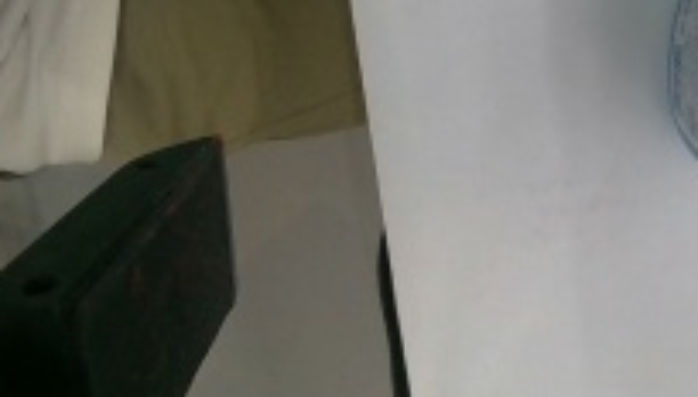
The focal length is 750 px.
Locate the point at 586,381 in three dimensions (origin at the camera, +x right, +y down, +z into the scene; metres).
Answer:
(0.101, 0.077, 0.310)

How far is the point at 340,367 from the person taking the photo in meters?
1.152

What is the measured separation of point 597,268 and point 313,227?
815 mm

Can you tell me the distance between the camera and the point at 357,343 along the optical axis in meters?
1.134

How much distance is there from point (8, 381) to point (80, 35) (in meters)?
0.357

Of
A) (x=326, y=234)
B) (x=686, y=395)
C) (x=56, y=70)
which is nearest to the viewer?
(x=686, y=395)

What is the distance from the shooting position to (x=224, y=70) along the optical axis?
0.413m

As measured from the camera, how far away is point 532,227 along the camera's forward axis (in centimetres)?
29.6

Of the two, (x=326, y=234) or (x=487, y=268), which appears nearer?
(x=487, y=268)

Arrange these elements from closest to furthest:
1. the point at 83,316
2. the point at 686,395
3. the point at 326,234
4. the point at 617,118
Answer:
the point at 83,316 < the point at 617,118 < the point at 686,395 < the point at 326,234

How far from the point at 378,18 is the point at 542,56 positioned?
6.5 cm

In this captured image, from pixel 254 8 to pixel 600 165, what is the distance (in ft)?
0.709

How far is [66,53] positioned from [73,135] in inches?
1.72

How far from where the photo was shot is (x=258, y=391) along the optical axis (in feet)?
3.923

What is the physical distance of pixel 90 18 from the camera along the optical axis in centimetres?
39.4

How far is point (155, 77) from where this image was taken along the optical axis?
409 millimetres

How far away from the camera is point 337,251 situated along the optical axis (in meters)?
1.097

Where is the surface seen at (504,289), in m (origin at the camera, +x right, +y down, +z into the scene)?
(0.065, 0.037, 0.307)

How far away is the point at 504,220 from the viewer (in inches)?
11.72

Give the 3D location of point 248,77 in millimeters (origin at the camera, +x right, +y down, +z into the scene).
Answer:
(-53, -67, 414)

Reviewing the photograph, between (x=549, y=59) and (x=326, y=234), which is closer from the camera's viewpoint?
(x=549, y=59)

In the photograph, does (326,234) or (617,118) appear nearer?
(617,118)

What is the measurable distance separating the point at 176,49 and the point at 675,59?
26.3cm
